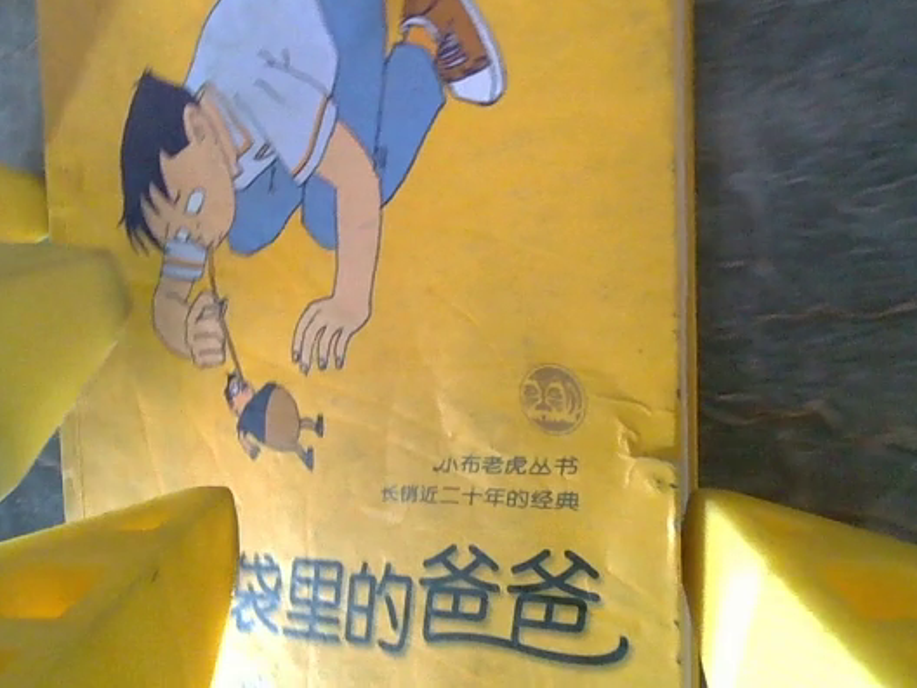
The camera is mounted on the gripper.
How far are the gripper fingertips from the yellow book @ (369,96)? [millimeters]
65 millimeters

